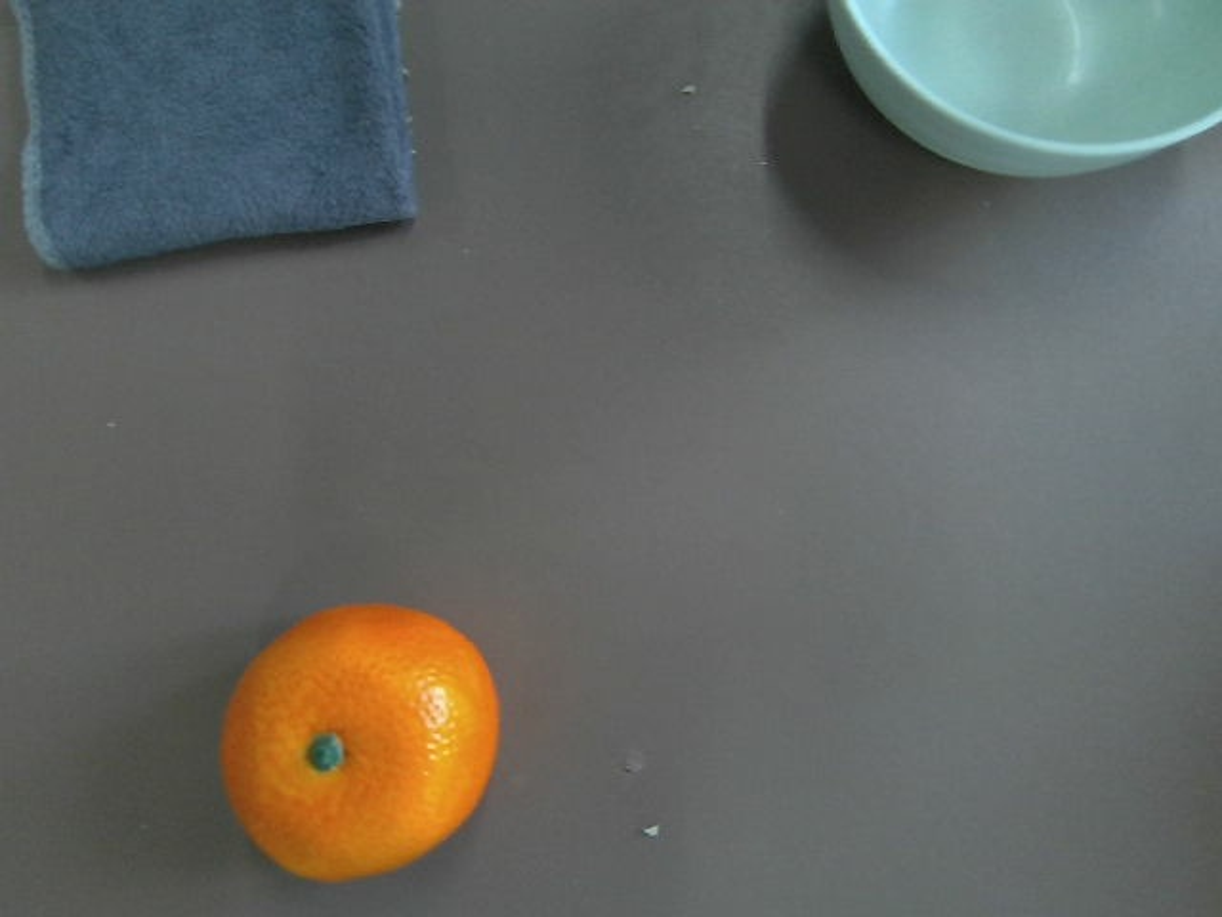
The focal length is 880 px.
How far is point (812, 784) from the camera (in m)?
0.268
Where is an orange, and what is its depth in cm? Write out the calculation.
Position in the image: (363, 725)
Endpoints: (222, 744), (497, 744)
Apparent span = 497 - 222 = 275 px
Physical span ~ 7.1 cm
Depth = focal length * physical span / apparent span = 880 * 7.1 / 275 = 22.7 cm
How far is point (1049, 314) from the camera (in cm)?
28.3
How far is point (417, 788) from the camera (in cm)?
22.0
